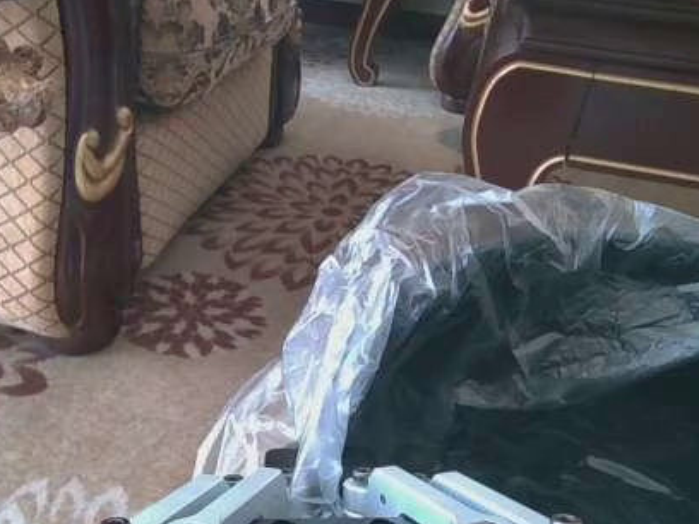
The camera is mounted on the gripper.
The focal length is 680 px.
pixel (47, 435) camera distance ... 29 inches.
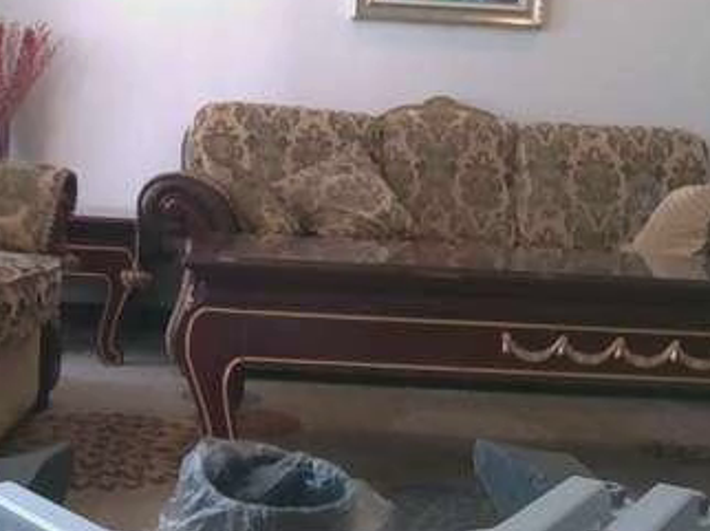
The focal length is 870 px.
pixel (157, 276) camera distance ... 122 inches.
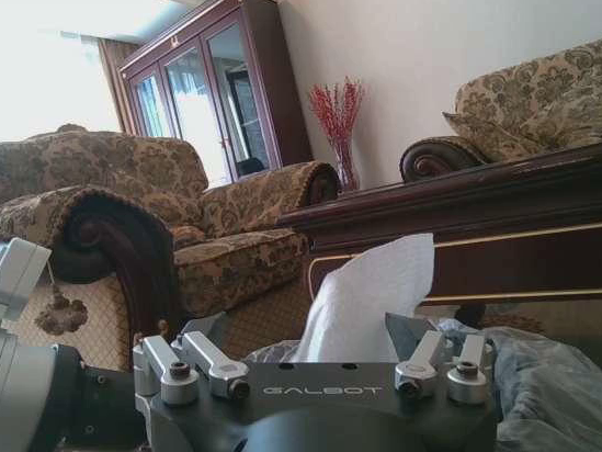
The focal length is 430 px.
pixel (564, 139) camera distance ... 72 inches.
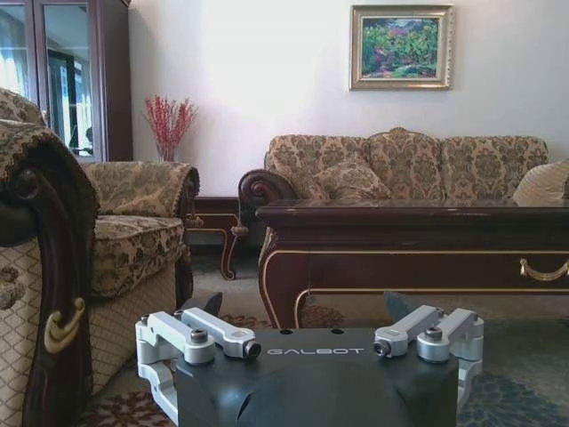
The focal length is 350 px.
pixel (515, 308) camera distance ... 64 inches.
